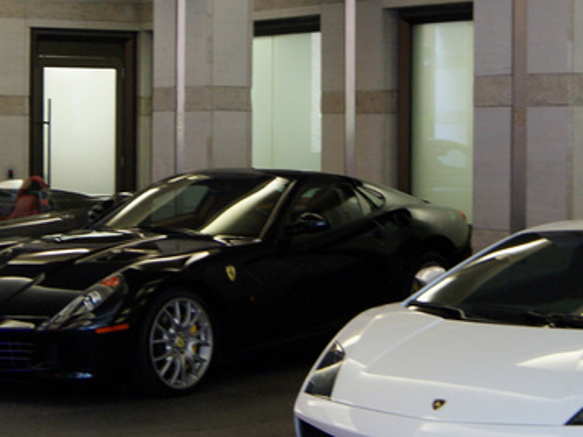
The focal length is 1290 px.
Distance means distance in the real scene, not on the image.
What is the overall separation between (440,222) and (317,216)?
1.87 m

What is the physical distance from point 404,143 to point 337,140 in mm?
1042

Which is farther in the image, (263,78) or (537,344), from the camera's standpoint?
(263,78)

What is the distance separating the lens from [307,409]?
540cm

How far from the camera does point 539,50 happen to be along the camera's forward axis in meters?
10.9

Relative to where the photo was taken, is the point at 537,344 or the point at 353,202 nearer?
the point at 537,344

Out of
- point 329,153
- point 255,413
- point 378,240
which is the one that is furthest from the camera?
point 329,153

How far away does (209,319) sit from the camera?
27.2ft

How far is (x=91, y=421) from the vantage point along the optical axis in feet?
24.2

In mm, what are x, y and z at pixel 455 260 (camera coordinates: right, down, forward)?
(1334, 340, 10483)

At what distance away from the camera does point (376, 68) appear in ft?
56.8

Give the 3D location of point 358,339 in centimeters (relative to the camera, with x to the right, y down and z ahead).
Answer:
(30, 54, 577)

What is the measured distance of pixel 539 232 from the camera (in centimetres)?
666

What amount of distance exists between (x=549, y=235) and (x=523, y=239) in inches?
5.7

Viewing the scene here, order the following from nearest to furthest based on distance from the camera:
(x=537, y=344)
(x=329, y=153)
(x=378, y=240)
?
1. (x=537, y=344)
2. (x=378, y=240)
3. (x=329, y=153)

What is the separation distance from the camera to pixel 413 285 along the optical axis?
32.5ft

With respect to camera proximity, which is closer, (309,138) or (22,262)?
(22,262)

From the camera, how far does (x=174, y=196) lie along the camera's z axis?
9496mm

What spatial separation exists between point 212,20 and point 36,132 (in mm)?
6958

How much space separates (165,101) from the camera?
1463 centimetres

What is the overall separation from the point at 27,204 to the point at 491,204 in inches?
167

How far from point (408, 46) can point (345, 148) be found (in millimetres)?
1622

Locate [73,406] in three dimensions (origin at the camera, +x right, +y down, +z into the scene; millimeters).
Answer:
(-1326, 1142, 7818)
